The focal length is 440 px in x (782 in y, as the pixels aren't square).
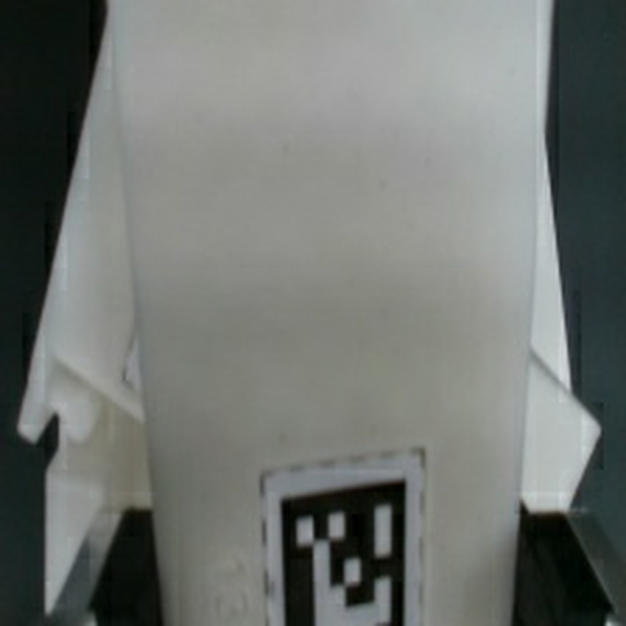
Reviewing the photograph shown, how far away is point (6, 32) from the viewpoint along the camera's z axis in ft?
0.56
